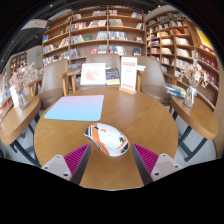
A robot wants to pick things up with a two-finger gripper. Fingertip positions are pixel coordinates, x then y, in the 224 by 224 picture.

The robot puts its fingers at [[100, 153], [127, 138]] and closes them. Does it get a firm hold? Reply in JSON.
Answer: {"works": true}

